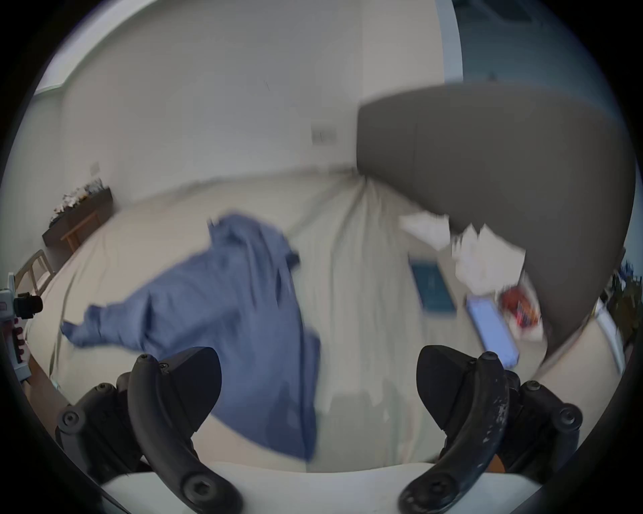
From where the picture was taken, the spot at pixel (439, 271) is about 37.5cm away.
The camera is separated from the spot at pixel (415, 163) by 62.8cm.
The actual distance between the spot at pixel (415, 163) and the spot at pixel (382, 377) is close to 73.0cm.
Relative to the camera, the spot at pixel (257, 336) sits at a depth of 25.9cm.
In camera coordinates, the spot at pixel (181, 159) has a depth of 103.9cm.
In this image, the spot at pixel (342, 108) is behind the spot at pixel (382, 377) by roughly 86.2cm.
